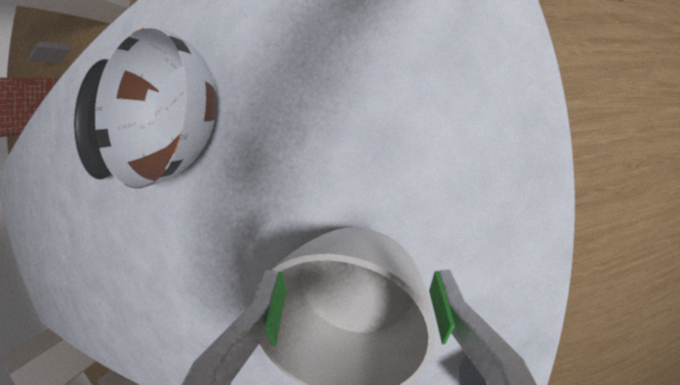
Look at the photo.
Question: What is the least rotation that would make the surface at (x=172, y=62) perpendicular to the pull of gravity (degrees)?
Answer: ~50°

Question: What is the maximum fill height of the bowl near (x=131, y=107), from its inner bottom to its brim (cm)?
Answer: ~7 cm

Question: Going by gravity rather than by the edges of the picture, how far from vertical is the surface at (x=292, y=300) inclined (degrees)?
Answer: ~9°

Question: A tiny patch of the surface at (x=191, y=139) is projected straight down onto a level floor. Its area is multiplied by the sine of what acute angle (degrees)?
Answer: ~4°

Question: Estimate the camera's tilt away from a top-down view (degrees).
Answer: ~18°

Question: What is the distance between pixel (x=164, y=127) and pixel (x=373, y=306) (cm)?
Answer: ~31 cm

